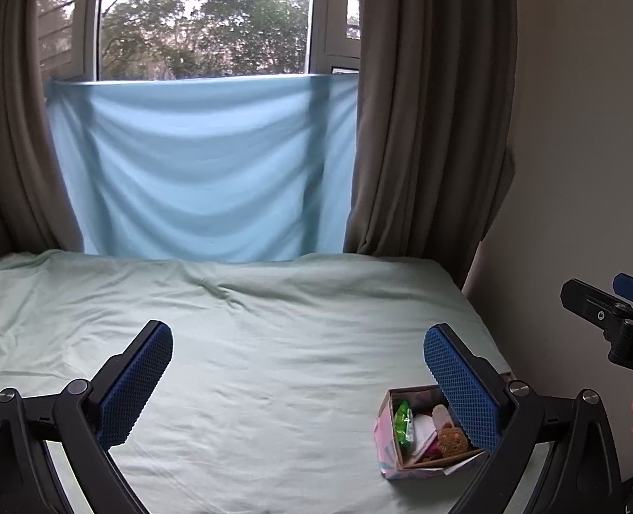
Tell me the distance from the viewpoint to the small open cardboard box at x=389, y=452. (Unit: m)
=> about 0.479m
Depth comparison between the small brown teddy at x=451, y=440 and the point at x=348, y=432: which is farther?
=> the point at x=348, y=432
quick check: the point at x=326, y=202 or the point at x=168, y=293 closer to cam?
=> the point at x=168, y=293
